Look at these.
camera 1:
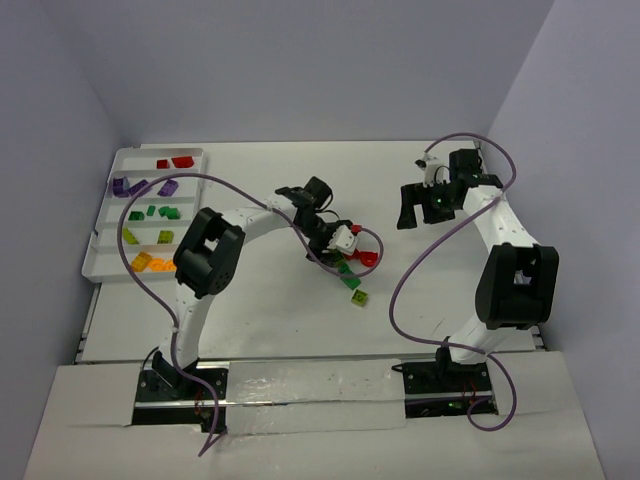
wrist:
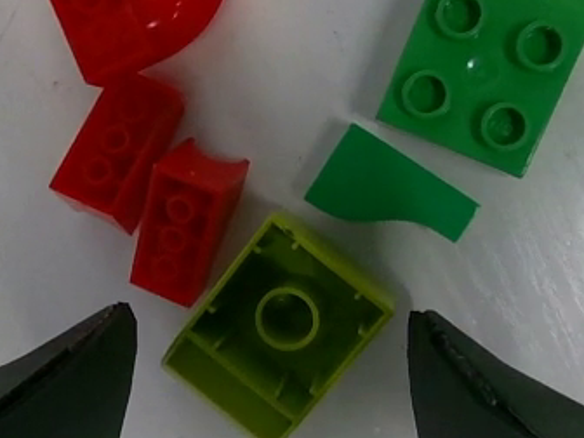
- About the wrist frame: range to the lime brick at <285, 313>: 142 millimeters
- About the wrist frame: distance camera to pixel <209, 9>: 145 millimeters
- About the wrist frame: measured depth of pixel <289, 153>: 156 millimeters
